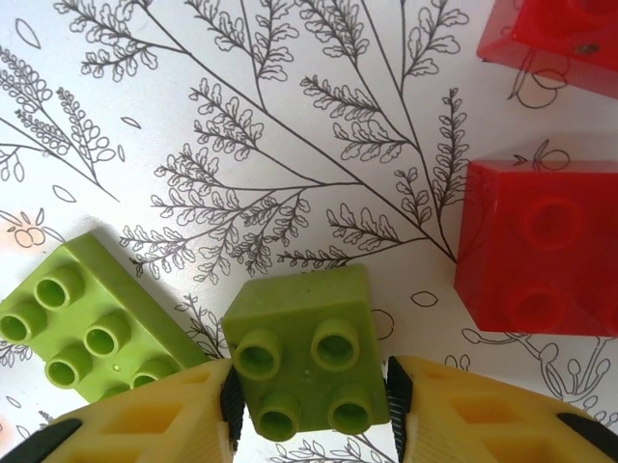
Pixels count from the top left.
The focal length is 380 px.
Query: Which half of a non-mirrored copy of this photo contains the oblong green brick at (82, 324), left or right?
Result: left
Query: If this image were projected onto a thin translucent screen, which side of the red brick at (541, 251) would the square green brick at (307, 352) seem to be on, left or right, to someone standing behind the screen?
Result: right
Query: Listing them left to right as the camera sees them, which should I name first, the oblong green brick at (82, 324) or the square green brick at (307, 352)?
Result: the oblong green brick
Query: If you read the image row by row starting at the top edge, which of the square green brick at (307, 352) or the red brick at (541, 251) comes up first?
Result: the red brick
